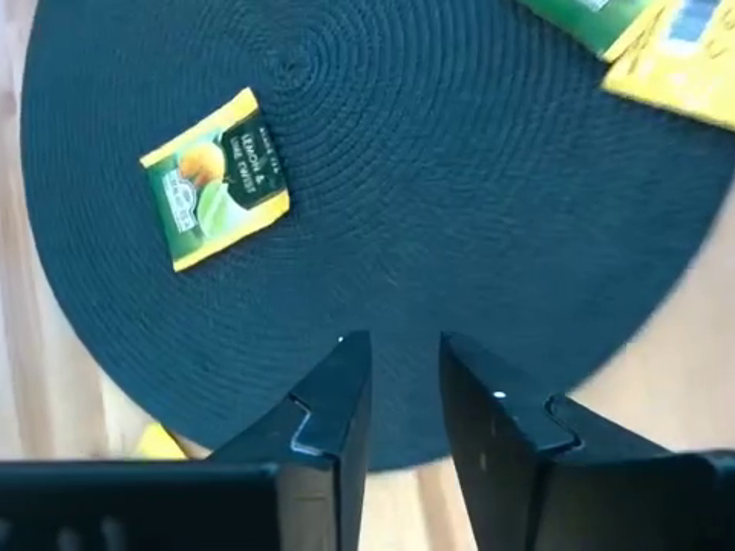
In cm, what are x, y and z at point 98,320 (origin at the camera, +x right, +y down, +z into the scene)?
(-15.3, 2.6, 28.0)

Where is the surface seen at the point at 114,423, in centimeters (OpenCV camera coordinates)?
(-14.1, 8.2, 27.5)

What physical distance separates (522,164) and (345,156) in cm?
7.8

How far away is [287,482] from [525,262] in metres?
0.17

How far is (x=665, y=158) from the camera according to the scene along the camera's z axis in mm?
178

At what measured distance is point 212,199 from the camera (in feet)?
0.82

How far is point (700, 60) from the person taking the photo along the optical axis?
169 mm

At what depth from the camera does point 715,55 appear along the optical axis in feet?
0.55

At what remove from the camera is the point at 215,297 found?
0.25 m

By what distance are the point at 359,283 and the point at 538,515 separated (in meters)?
0.16

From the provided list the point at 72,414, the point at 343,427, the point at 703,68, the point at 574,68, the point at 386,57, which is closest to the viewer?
the point at 343,427

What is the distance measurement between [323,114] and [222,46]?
7.3 centimetres

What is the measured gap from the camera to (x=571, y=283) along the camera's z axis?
188mm

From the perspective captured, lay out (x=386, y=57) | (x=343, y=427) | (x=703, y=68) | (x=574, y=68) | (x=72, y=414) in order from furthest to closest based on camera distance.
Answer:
1. (x=72, y=414)
2. (x=386, y=57)
3. (x=574, y=68)
4. (x=703, y=68)
5. (x=343, y=427)

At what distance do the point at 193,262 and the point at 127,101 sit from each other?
10.5 cm

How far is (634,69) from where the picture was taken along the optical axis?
17.8 cm

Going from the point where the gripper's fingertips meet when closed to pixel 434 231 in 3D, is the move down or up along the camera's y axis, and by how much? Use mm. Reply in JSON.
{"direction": "up", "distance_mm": 36}

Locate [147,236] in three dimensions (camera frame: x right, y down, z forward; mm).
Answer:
(-119, -21, 269)

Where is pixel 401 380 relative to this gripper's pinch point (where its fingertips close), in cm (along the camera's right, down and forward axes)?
(0.5, 2.7, 10.3)

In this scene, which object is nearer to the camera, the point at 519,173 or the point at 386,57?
the point at 519,173

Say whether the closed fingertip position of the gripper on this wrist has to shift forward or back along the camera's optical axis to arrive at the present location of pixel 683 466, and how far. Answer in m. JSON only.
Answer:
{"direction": "back", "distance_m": 0.070}

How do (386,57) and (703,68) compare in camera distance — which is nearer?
(703,68)

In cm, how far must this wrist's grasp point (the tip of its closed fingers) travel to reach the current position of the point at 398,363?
10.6

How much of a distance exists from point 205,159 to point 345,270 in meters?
0.10

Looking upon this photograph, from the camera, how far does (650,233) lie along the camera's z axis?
179 millimetres

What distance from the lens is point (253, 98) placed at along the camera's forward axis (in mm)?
243
